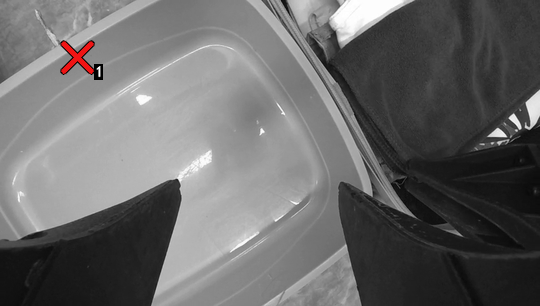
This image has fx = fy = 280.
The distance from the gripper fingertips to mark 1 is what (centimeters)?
19.4
